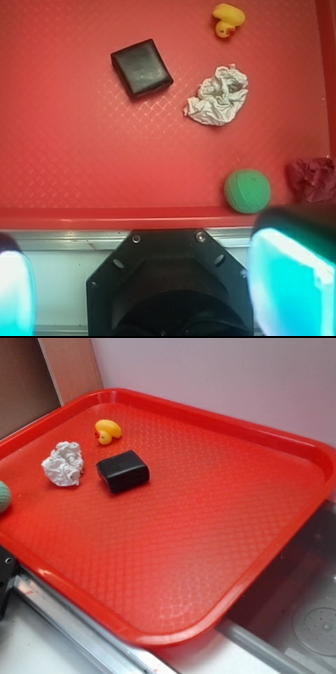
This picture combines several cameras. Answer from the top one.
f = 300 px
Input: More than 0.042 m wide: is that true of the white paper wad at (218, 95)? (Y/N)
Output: Y
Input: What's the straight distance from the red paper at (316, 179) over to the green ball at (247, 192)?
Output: 0.075 m
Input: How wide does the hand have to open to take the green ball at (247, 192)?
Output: 0.045 m
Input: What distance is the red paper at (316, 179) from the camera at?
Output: 0.291 m
